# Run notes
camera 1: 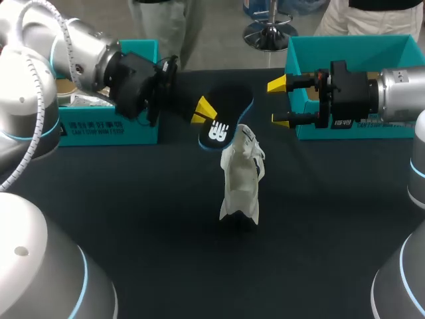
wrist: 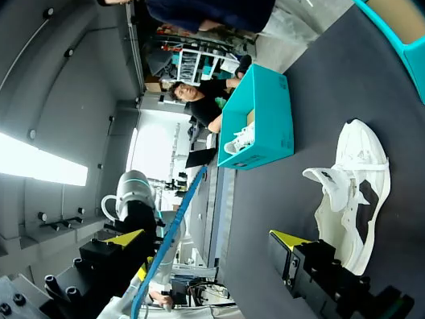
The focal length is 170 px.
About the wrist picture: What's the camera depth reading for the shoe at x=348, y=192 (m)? 0.18
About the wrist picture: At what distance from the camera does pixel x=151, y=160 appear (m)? 4.63
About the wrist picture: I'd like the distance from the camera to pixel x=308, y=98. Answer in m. 0.41
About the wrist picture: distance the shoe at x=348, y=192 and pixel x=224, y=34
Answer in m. 3.64
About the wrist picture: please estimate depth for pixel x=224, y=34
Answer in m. 2.75
